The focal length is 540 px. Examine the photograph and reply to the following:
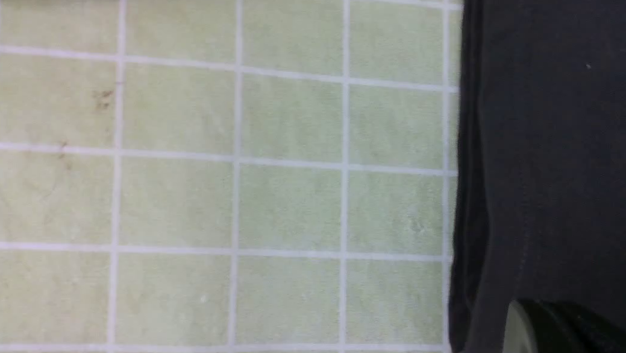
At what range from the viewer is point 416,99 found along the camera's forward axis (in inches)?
9.79

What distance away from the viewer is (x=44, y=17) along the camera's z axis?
229mm

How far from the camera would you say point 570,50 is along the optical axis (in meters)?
0.254

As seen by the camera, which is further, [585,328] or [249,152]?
[249,152]

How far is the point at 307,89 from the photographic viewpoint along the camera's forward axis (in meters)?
0.242

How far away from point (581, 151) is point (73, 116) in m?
0.222

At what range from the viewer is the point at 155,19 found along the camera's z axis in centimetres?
23.5

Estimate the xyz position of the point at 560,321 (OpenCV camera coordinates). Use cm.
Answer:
(4.7, 2.7, 10.0)

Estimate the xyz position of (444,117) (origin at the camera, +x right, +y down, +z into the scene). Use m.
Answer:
(0.061, -0.027, 0.250)

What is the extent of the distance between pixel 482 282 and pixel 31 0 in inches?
8.73

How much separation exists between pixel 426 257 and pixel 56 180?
6.20 inches

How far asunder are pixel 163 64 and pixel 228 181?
5.5 centimetres

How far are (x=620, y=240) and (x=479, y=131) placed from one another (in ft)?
0.273

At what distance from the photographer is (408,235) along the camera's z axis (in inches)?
9.50

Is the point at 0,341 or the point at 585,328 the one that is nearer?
the point at 585,328

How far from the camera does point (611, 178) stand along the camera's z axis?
0.249m

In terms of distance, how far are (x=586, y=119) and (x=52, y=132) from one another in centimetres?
23.3

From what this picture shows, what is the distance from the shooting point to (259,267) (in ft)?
0.755

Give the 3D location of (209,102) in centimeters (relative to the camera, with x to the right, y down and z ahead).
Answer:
(-4.4, -3.1, 23.4)

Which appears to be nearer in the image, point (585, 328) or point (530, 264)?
point (585, 328)

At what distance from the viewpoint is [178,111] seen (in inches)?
9.13
